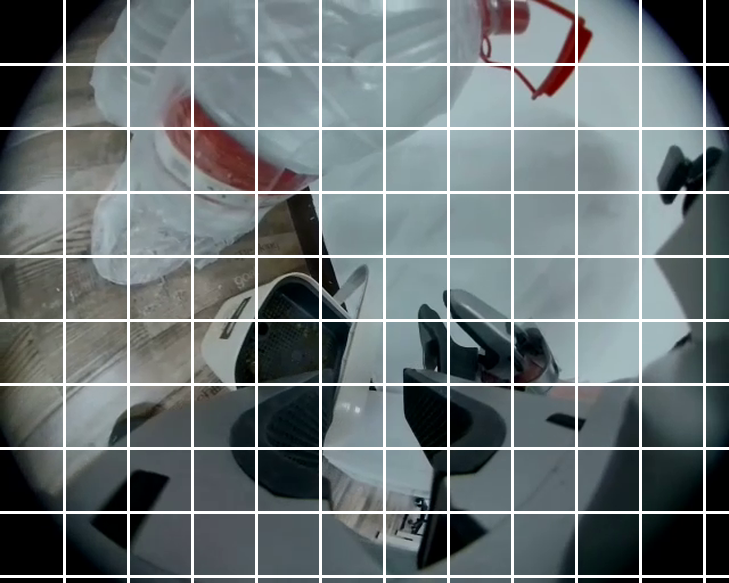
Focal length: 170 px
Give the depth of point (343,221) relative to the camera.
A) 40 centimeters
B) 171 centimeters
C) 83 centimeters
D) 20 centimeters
A

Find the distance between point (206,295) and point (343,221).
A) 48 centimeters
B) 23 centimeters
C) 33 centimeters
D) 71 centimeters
C

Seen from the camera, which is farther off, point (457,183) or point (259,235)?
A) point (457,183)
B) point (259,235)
B

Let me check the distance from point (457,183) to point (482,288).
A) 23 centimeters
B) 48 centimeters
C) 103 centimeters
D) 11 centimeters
A

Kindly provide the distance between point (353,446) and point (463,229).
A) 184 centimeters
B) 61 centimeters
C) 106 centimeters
B

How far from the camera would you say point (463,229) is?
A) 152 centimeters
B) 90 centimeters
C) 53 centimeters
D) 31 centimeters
D

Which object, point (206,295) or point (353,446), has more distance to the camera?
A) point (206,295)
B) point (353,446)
B

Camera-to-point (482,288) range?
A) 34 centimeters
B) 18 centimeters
A

